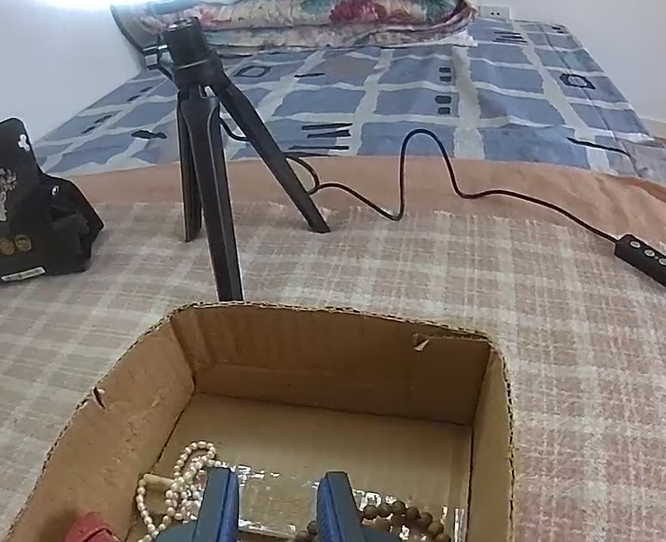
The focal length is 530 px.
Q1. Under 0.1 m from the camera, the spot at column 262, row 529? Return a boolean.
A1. false

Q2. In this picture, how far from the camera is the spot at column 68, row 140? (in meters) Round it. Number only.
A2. 0.80

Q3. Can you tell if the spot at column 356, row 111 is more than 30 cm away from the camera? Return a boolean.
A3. true

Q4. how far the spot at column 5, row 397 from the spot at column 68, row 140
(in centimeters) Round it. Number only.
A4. 63

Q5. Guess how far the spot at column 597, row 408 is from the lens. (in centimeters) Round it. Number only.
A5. 26

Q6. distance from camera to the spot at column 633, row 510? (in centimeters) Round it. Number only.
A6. 21

